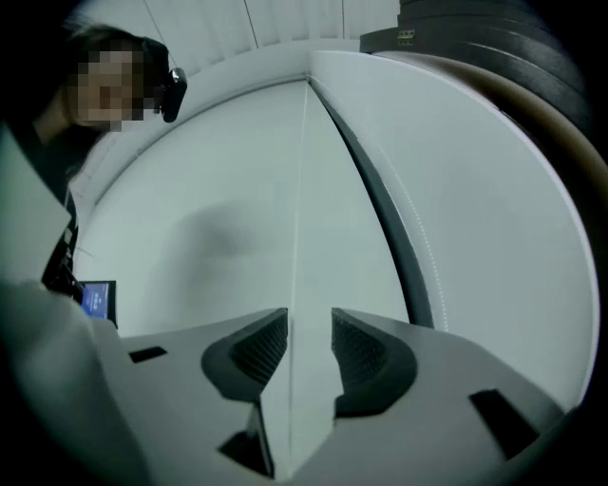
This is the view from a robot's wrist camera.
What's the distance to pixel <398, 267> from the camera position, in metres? 0.241 metres
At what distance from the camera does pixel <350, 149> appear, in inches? 14.8 inches
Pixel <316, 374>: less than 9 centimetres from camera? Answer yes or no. No
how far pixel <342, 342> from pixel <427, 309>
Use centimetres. 21.8 centimetres
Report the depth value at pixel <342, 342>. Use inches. 3.4 inches
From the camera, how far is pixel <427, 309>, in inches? 7.4 inches
